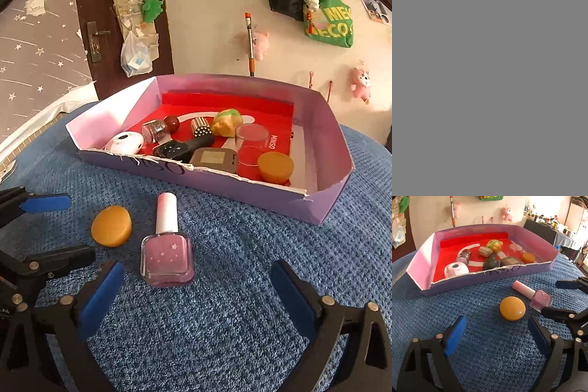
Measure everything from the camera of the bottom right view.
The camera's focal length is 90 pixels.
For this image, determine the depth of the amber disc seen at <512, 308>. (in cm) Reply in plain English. The depth of the amber disc seen at <512, 308> is 12.7 centimetres.
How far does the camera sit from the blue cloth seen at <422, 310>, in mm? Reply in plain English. The blue cloth seen at <422, 310> is at a depth of 133 millimetres.
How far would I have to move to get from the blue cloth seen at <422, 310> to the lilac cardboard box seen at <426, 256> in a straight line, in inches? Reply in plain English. The 3D distance between the blue cloth seen at <422, 310> and the lilac cardboard box seen at <426, 256> comes to 5.1 inches.
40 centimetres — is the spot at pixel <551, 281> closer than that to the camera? yes
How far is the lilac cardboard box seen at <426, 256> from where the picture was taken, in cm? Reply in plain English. The range from the camera to the lilac cardboard box seen at <426, 256> is 17.3 centimetres.
